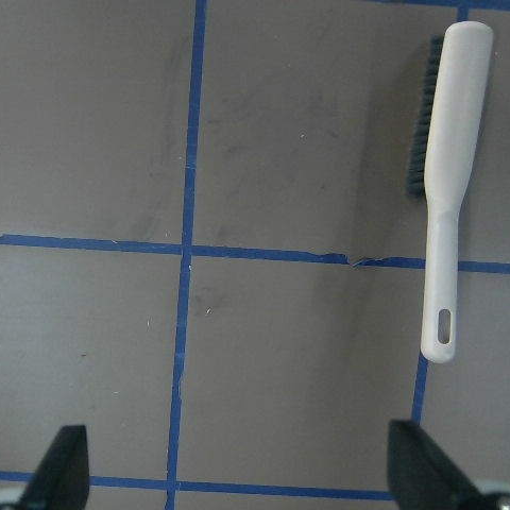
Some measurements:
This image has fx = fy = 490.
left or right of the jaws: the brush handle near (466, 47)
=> right
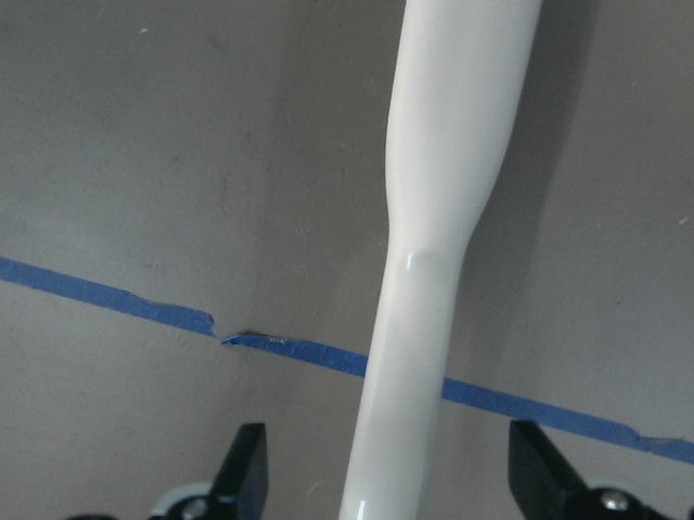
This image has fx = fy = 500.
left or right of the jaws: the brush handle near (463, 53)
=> right
